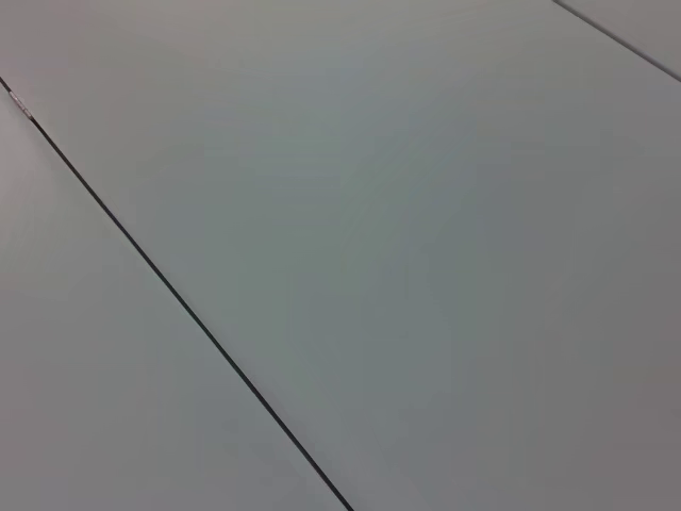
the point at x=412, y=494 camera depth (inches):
15.8
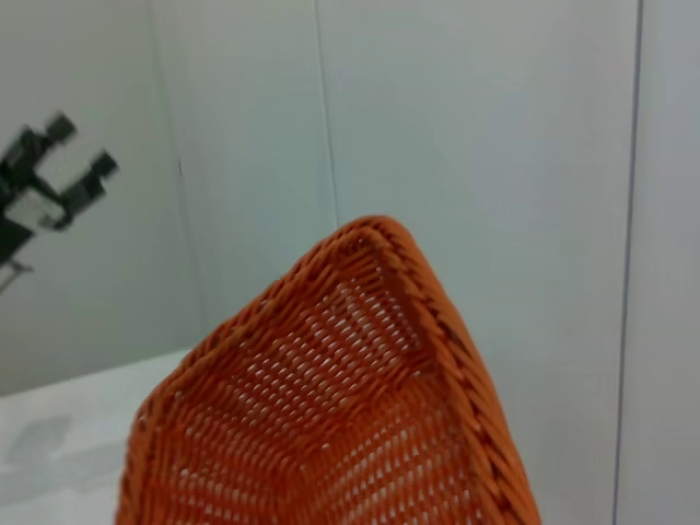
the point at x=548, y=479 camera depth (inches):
18.1
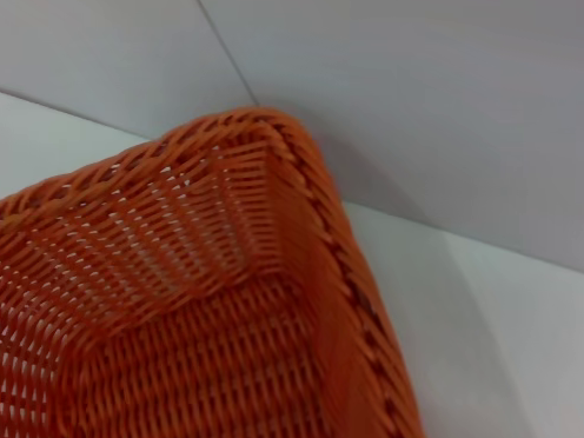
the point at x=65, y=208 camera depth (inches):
13.3
